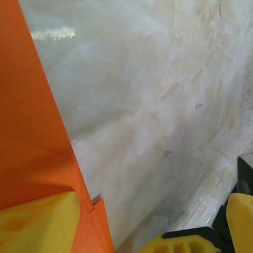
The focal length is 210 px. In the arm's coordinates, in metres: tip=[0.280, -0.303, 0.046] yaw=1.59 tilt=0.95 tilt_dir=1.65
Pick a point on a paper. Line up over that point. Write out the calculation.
Paper: pixel (20, 112)
Spot straight below the gripper: (103, 176)
Offset right in the picture: about -0.032 m
Offset up in the picture: about 0.045 m
Picture right, in the arm's axes = (cos(yaw), sin(yaw)) = (cos(1.59), sin(1.59)) = (-0.019, 1.000)
Picture up, in the arm's axes = (-sin(yaw), cos(yaw)) = (-1.000, -0.019)
Move = offset right * picture right + offset up * picture up = -0.032 * (-0.019, 1.000) + 0.045 * (-1.000, -0.019) = (-0.044, -0.033) m
Target = tip + move = (0.280, -0.303) + (-0.044, -0.033) = (0.236, -0.336) m
Distance to move = sqrt((-0.044)^2 + (-0.033)^2) = 0.055 m
Lined up already (within 0.02 m)? 0.055 >= 0.02, so no
